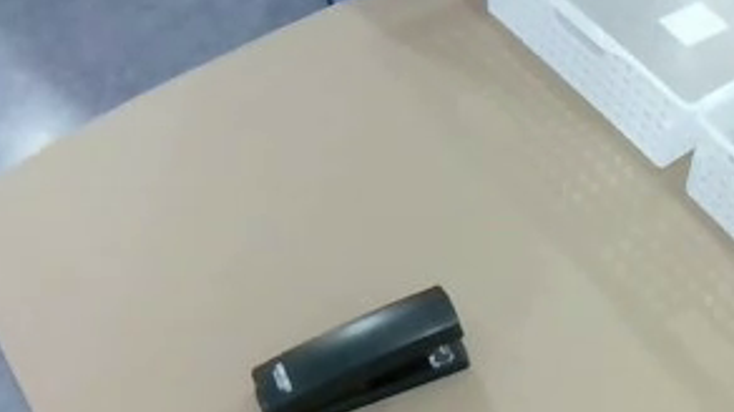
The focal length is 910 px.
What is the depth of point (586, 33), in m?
0.580
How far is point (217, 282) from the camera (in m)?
0.539
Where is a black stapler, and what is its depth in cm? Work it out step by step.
Position in the image: (395, 347)
Endpoints: (256, 398), (459, 324)
Span in the image = √((459 − 256)² + (398 − 324)²) = 216 px
True span ≈ 11.5 cm
Depth = focal length × true span / span in the image = 910 × 11.5 / 216 = 48.4 cm
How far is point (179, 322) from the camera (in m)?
0.523
